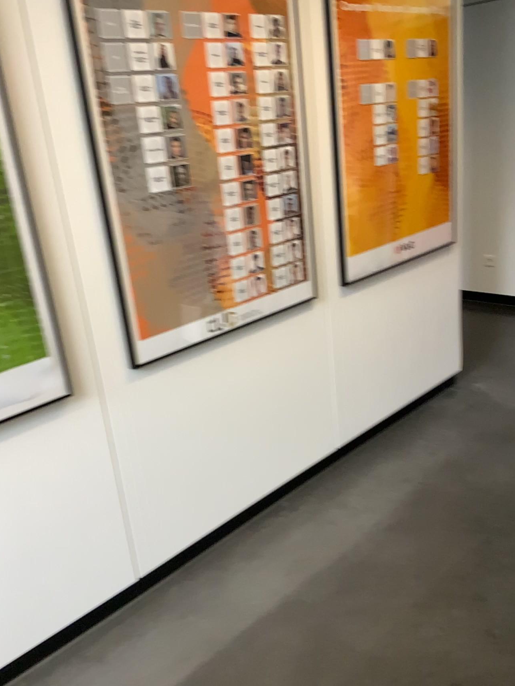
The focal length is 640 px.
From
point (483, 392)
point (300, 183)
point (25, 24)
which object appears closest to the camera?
point (25, 24)

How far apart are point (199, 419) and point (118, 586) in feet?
2.10

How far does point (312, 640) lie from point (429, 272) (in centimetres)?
197

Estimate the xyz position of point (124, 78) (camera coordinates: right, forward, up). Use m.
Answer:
(-0.39, 1.88, 0.78)

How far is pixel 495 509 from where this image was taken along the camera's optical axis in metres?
2.56

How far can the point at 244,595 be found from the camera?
225cm

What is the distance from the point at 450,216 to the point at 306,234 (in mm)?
1154

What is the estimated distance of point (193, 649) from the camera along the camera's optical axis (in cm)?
204

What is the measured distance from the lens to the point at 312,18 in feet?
7.88

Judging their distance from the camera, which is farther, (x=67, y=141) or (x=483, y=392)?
(x=483, y=392)

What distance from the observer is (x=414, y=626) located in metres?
2.04

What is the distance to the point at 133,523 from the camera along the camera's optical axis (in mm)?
2227

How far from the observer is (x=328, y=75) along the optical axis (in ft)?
8.23

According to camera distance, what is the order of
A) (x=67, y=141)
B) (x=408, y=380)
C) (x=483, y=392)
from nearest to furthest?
(x=67, y=141) < (x=408, y=380) < (x=483, y=392)

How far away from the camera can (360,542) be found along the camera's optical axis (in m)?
2.46

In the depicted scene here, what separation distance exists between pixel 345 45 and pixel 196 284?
46.6 inches

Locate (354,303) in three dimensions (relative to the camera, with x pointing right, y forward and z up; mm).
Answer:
(444, 2923, 183)

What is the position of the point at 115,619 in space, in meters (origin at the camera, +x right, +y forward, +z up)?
(-0.49, 2.19, -0.95)

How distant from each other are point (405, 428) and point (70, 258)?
2024 mm

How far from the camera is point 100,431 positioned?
206cm

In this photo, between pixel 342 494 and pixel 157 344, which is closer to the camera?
pixel 157 344

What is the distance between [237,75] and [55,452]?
4.54 ft

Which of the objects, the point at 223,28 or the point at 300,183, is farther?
the point at 300,183
